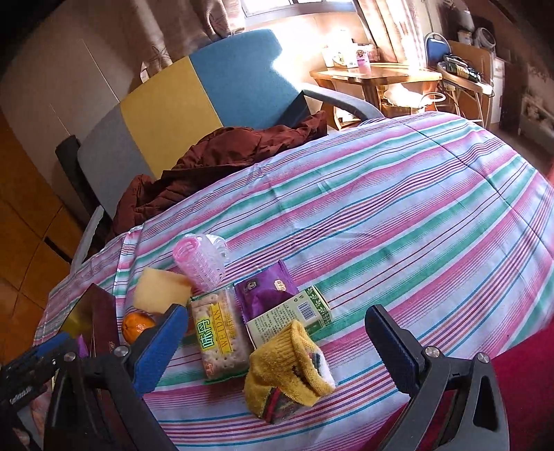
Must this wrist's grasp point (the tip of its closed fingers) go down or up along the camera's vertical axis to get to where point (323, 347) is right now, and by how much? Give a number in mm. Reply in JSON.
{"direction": "down", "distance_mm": 59}

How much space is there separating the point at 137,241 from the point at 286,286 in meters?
0.37

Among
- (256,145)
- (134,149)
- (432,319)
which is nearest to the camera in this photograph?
(432,319)

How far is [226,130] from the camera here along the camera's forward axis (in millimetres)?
518

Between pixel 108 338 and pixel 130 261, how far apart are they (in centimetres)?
18.9

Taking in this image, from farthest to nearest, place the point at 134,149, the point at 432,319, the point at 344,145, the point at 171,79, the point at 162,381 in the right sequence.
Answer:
the point at 134,149 → the point at 171,79 → the point at 344,145 → the point at 162,381 → the point at 432,319

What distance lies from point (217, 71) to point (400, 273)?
3.055 ft

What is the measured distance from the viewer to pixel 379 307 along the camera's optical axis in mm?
97

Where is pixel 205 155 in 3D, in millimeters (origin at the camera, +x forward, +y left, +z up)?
(484, 177, 220)

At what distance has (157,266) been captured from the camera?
12.28 inches

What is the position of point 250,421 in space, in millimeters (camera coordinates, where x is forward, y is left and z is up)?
(144, 23, -163)

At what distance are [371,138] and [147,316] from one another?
1.548 ft

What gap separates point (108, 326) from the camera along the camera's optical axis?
236 millimetres

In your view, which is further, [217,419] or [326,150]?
[326,150]

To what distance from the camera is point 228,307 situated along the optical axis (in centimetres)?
21.3

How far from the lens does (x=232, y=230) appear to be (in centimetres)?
30.8

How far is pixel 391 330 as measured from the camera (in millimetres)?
81

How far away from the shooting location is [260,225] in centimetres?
29.6

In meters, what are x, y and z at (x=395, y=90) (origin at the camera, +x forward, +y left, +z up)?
(0.655, -0.531, 0.677)

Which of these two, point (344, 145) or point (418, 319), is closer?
point (418, 319)

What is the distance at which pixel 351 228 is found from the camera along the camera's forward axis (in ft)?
0.81

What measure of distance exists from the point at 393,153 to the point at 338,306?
0.28 meters

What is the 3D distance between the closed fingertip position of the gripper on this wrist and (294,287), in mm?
81

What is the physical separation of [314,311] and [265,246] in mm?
124

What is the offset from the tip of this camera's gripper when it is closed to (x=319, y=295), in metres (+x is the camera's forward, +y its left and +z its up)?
(0.050, -0.036, -0.009)

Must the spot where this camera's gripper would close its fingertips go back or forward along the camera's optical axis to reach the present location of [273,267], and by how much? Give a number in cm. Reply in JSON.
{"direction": "forward", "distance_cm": 9.1}

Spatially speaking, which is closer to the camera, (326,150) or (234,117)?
(326,150)
